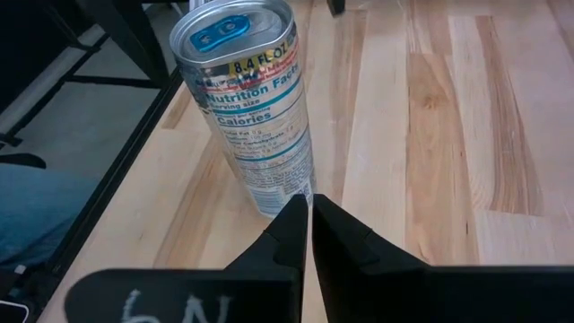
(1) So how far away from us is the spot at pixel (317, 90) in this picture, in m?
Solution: The camera sees the spot at pixel (317, 90) at a depth of 0.287 metres.
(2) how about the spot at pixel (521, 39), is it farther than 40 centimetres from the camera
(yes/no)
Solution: no
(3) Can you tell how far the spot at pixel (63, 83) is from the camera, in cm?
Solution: The depth of the spot at pixel (63, 83) is 165.5 centimetres.
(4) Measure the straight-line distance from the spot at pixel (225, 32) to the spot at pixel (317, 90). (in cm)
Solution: As the crow flies, the spot at pixel (225, 32) to the spot at pixel (317, 90) is 18.1 centimetres.
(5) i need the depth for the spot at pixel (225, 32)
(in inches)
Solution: From where the picture was taken, the spot at pixel (225, 32) is about 4.6 inches away.
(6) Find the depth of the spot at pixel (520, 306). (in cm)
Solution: The range from the camera to the spot at pixel (520, 306) is 3.7 centimetres.
